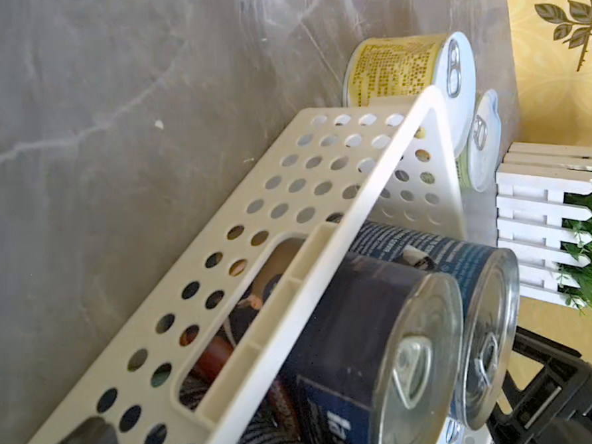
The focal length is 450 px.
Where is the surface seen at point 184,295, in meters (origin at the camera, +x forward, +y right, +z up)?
(0.189, -0.046, -0.028)

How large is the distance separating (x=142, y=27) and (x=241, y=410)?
13.6cm

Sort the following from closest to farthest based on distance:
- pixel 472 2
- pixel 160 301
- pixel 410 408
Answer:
pixel 410 408 → pixel 160 301 → pixel 472 2

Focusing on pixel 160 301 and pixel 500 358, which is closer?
pixel 160 301

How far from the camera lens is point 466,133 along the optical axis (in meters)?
0.300

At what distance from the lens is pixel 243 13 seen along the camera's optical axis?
0.210 metres

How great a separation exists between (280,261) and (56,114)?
9.2cm

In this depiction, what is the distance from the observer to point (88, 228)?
171mm

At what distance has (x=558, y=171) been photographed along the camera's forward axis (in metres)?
0.561

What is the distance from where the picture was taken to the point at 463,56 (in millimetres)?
276

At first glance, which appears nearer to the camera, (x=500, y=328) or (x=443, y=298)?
(x=443, y=298)

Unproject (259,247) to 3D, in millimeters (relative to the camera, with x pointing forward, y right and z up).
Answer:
(183, -14, -9)

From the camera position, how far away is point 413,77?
10.01 inches

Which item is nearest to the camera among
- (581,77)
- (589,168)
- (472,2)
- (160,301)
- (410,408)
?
(410,408)

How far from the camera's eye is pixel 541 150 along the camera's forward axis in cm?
60.4

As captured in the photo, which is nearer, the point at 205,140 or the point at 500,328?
the point at 205,140

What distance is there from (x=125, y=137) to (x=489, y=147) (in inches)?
11.21

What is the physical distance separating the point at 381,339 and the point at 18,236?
4.89 inches

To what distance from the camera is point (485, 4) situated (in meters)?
0.469

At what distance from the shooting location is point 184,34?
0.616ft

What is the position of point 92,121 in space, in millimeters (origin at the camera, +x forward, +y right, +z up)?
(165, -74, 35)

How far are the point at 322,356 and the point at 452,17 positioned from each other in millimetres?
363
